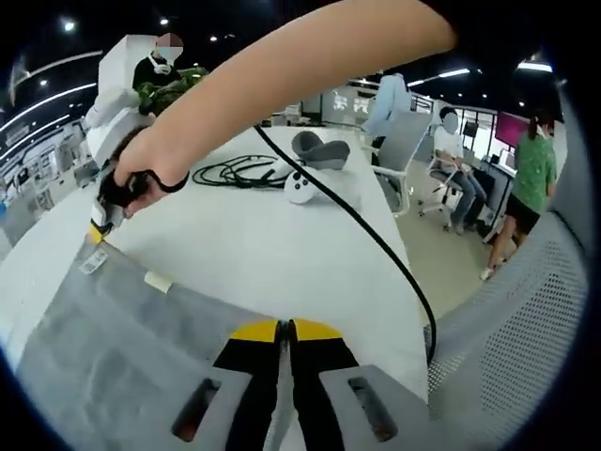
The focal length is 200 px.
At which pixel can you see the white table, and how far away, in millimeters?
[254, 244], 250 millimeters

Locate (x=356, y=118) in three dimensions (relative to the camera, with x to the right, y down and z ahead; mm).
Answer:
(1749, -3051, 4734)

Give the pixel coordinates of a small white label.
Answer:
(95,262)

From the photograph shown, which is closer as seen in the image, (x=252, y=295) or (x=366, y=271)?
(x=252, y=295)

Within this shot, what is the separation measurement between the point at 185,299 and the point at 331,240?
193mm

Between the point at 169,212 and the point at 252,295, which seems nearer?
the point at 252,295

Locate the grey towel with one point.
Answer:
[122,347]

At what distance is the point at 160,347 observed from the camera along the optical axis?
12.3cm

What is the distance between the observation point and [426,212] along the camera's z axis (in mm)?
2095

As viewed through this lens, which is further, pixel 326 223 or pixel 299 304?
pixel 326 223

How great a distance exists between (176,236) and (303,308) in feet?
0.679

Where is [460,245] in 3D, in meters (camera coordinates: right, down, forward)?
(1.812, 0.184, 1.583)

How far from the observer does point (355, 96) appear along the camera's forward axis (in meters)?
4.417

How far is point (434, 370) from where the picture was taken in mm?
110

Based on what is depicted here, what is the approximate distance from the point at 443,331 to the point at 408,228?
77.60 inches

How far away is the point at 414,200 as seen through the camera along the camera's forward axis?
2.356 m

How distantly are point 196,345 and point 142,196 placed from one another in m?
0.154

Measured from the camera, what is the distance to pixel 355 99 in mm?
4459

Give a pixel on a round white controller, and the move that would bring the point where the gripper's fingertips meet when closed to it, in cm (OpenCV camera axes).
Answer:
(300,188), offset (1.5, -11.9, 21.0)

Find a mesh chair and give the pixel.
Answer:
(507, 347)

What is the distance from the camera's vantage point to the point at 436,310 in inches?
40.88

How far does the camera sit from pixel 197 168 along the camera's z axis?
509 millimetres
